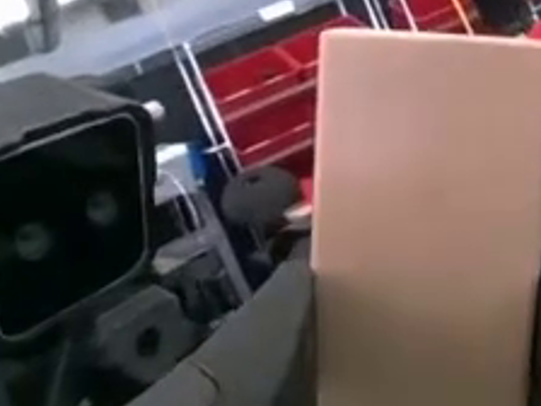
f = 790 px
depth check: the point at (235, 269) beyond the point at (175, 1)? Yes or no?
no
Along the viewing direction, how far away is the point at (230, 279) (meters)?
3.81
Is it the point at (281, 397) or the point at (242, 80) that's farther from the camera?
point at (242, 80)
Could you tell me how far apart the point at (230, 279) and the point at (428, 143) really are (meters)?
3.74
